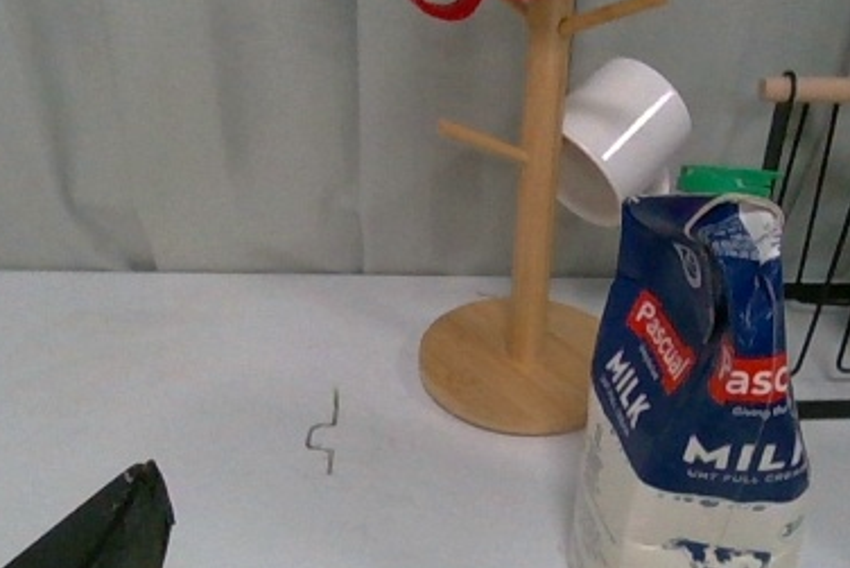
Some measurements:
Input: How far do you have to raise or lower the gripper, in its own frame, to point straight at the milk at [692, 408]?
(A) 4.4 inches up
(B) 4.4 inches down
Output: B
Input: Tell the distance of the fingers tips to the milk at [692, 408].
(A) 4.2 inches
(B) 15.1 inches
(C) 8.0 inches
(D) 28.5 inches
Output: C
